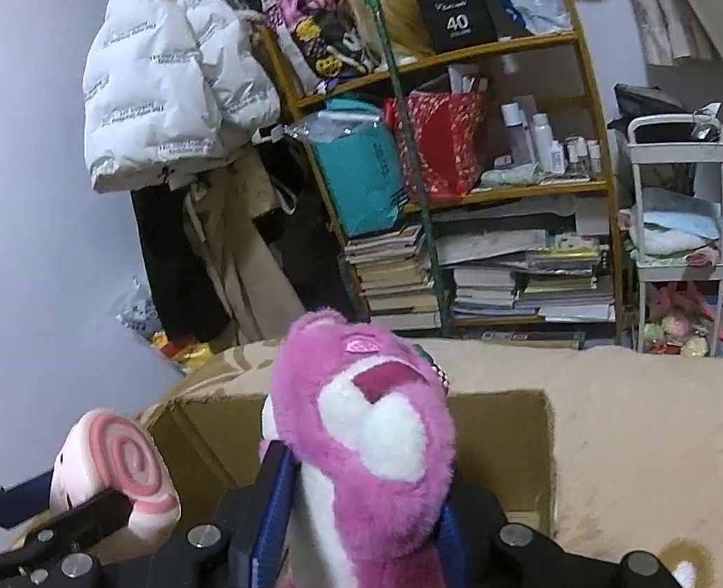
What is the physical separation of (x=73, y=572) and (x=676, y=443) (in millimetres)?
351

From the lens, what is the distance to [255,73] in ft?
2.93

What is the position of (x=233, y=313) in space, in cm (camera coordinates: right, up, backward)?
(-35.7, -4.9, -117.7)

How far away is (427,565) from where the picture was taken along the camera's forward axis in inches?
3.32

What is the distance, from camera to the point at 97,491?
0.15 m

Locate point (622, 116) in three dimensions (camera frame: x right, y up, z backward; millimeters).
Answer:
(460, 329, -627)

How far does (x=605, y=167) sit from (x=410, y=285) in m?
0.55

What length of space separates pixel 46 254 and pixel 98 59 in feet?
1.86

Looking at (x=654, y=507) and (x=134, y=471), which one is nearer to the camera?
(x=134, y=471)

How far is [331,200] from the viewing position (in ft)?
3.49

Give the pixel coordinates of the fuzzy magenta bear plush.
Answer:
(370, 522)

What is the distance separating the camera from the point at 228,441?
28.5cm

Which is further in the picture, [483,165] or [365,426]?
[483,165]

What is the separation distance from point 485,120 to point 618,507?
2.971 ft

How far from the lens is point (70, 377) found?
1023mm

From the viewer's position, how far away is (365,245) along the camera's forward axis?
42.32 inches

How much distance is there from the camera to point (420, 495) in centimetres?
8.1

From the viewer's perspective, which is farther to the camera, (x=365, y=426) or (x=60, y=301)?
(x=60, y=301)
